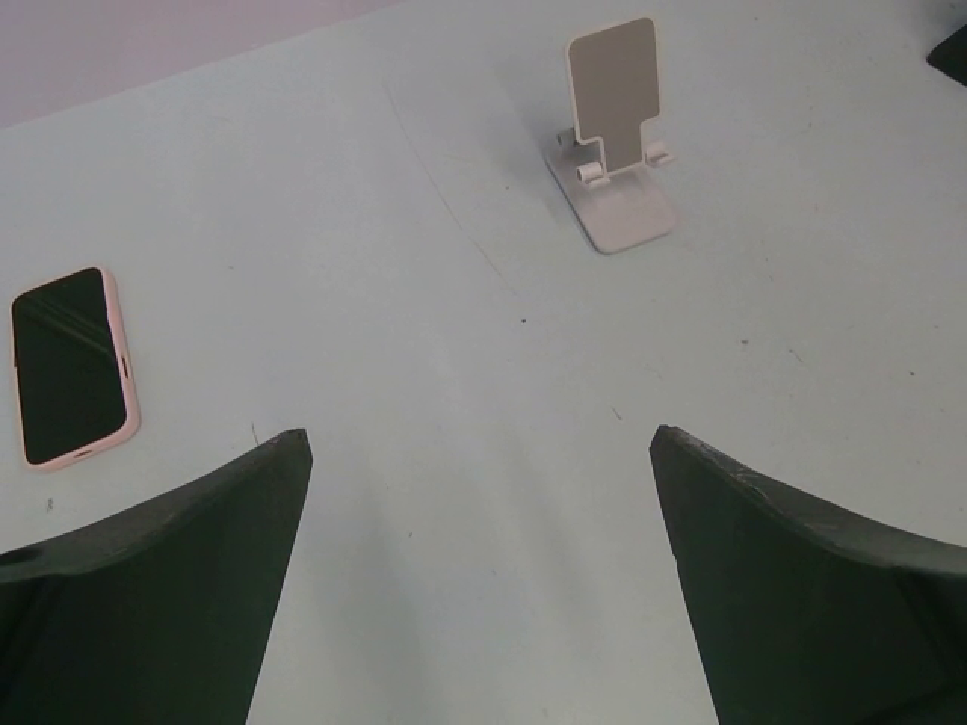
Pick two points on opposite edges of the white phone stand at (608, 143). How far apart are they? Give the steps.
Physical size ≈ 14.4 cm
Edges: (592, 34), (624, 249)
Size in pixels = √((624 - 592)² + (249 - 34)²) = 217 px
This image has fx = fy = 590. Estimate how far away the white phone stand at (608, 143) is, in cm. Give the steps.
Distance from the camera = focal length × physical size / size in pixels = 590 × 14.4 / 217 = 39.2 cm
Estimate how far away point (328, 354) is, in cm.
41.2
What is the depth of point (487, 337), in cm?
41.2
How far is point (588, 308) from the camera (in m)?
0.417
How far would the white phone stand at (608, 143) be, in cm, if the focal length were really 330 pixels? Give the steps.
Distance from the camera = focal length × physical size / size in pixels = 330 × 14.4 / 217 = 21.9 cm
